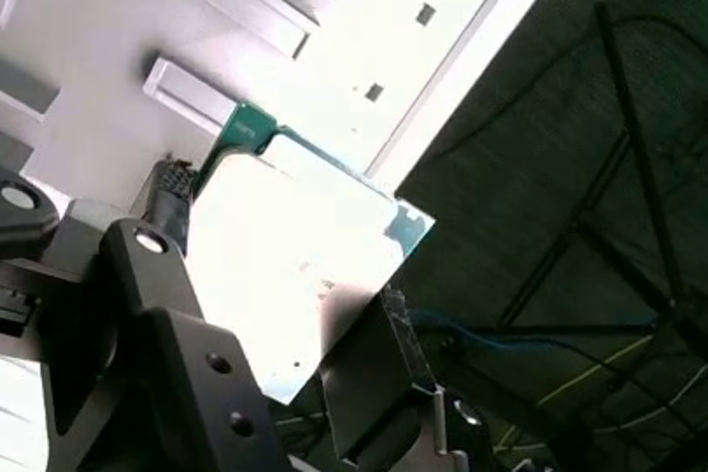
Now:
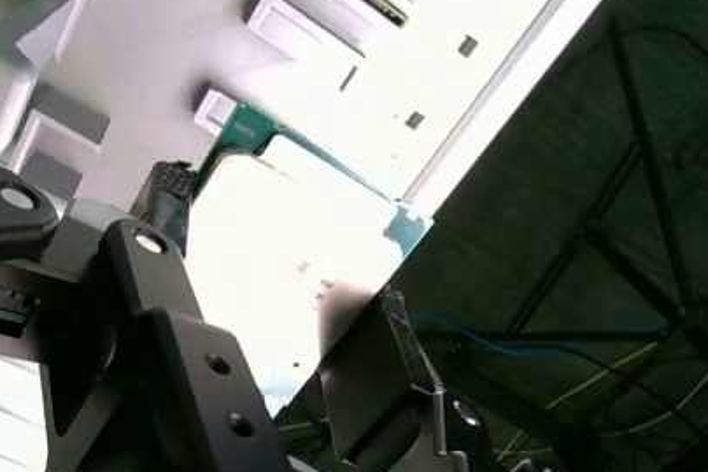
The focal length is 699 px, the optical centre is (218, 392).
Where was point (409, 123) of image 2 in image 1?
[368, 96]
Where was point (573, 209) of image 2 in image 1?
[565, 202]
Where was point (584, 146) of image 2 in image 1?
[575, 138]
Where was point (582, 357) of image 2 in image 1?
[575, 351]
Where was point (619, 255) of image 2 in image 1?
[610, 248]
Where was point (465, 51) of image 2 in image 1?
[422, 20]
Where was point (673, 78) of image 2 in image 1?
[664, 69]
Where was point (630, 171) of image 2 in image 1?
[621, 163]
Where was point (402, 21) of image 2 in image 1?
out of view
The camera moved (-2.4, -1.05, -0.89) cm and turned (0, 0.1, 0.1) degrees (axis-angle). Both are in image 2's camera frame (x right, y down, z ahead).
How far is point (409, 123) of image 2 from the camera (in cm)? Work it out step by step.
Match in image 1: (368, 96)
Lens distortion: small
Corrected for the turn = (368, 96) rotated by (0, -0.1, -0.1) degrees = (366, 96)
Parallax in x = 366 - 409 = -43 px
Pixels from centre = 366 - 218 = 148 px
Depth = (focal length × move right - pixels from centre × move ahead) / parallax = (699 × (-2.4) - 148 × (-0.89)) / (-43) = (-1677.6 - (-131.72)) / (-43) = -1545.88 / (-43) = 36.0 cm
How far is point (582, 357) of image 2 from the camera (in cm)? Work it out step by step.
Match in image 1: (575, 351)
Lens distortion: small
Corrected for the turn = (575, 351) rotated by (0, -0.1, -0.1) degrees = (573, 350)
Parallax in x = 573 - 582 = -9 px, too small to triangulate
Estimated depth ≈ 137.7 cm
